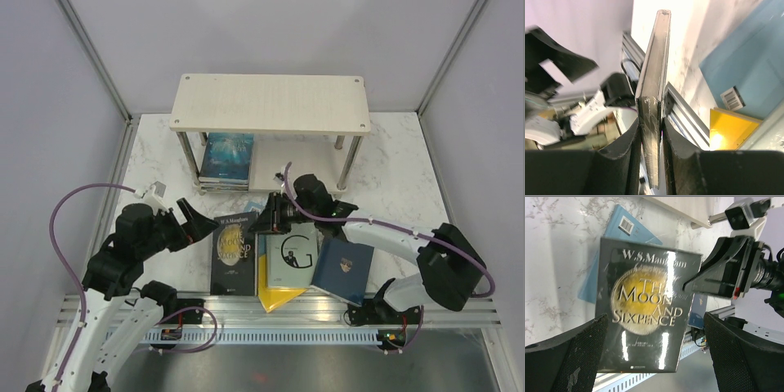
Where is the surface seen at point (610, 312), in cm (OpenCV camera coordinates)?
(-6.9, 2.6, 23.7)

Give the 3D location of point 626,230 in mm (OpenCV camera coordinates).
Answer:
(-67, -146, 355)

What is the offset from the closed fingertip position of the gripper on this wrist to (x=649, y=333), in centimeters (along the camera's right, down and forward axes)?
(-1.0, 4.4, 11.3)

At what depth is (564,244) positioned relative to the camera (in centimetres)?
28.2

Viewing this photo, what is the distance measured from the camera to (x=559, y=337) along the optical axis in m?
0.09

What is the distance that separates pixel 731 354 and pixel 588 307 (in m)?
0.29

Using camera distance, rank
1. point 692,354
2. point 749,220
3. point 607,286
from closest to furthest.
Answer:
1. point 607,286
2. point 749,220
3. point 692,354

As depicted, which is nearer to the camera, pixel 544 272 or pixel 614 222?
pixel 544 272

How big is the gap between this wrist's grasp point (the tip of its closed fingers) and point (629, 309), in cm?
10.3

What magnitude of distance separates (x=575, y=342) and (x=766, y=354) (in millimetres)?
95

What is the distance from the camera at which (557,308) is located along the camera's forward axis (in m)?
0.28

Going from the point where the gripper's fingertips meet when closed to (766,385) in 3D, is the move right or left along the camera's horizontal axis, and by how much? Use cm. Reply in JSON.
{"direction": "right", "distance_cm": 4.8}

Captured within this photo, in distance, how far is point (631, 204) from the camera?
14.63 inches

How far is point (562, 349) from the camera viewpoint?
0.08 meters

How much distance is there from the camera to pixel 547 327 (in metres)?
0.27

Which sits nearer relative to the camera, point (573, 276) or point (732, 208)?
point (732, 208)

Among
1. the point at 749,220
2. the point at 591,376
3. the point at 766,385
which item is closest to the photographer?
the point at 766,385

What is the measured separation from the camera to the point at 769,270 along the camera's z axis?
10.70 inches

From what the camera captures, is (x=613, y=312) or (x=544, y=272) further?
(x=544, y=272)

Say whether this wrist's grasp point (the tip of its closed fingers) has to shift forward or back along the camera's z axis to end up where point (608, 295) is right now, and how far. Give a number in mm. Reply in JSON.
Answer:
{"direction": "forward", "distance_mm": 81}

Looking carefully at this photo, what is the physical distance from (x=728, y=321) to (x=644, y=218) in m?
0.42

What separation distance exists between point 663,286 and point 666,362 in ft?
0.45

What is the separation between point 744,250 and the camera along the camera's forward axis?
23.7 cm

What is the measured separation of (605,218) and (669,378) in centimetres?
48.7

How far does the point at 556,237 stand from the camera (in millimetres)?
274

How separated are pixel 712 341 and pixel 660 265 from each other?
0.475 ft

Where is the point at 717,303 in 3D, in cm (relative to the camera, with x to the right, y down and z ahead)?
(27.0, 3.5, 70.9)
